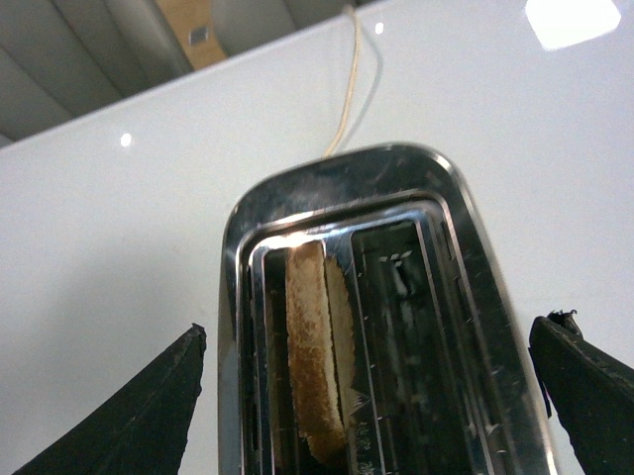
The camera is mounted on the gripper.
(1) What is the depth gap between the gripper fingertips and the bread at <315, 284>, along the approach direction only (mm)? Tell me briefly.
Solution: 68mm ahead.
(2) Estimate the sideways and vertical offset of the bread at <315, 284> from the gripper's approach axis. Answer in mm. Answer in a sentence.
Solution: To line the gripper up with the bread at <315, 284> in its own frame, it should move 9mm left and 35mm down.
